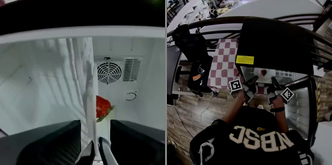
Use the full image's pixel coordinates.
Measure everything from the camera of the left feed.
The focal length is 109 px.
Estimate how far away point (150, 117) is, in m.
0.311
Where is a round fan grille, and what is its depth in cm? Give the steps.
Position in the image: (111, 74)
Opposite edges: (98, 73), (122, 71)
Apparent size = sqrt((122 - 98)^2 + (73 - 71)^2) = 24 px
True size: about 7.2 cm
Distance = focal length * true size / apparent size = 109 * 7.2 / 24 = 32.7 cm
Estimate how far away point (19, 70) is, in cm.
26.9
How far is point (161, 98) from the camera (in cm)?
25.6
